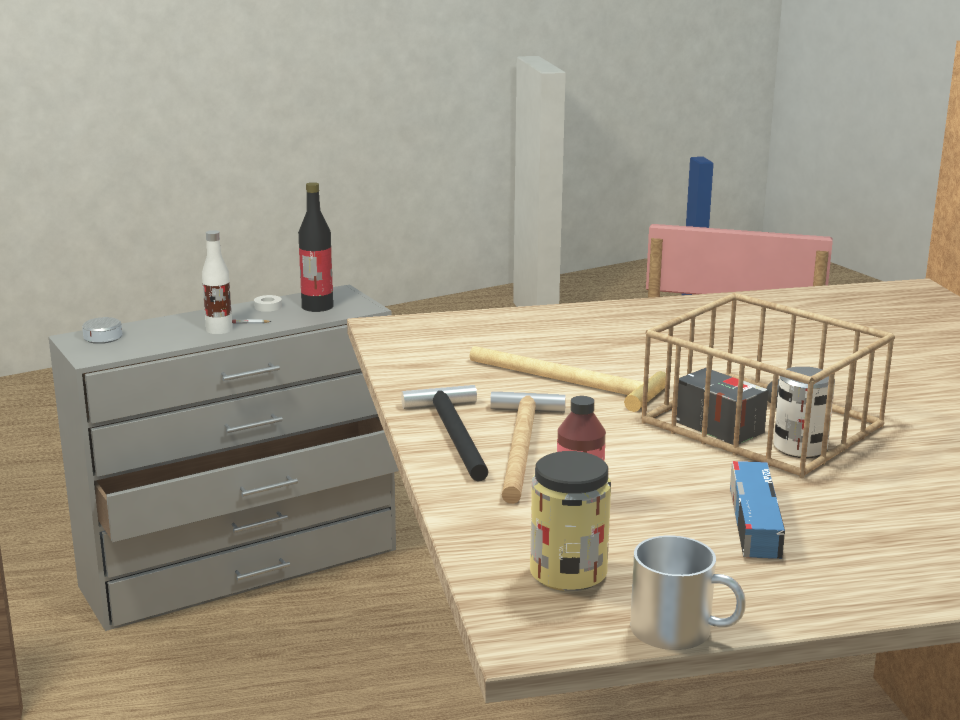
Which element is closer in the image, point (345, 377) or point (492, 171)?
point (345, 377)

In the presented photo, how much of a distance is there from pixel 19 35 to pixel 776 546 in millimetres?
3400

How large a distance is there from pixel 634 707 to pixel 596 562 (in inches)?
56.29

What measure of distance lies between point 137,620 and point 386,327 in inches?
48.00

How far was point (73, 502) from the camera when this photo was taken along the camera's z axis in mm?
3163

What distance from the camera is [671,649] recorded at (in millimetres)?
1435

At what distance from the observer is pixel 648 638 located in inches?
56.74

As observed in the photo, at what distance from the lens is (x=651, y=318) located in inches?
94.36

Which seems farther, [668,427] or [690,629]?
[668,427]

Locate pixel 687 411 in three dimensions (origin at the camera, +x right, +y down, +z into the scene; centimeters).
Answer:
(29.9, 7.4, 195.8)

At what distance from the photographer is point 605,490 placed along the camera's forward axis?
151.4 cm

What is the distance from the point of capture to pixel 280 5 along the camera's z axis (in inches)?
182.23

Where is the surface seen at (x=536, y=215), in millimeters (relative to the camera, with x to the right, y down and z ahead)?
(200, -512, 4816)

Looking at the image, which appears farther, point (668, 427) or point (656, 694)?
point (656, 694)

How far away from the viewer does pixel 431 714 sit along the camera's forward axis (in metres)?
2.834

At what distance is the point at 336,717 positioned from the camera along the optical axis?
2.823 m

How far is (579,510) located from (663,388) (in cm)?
61.5
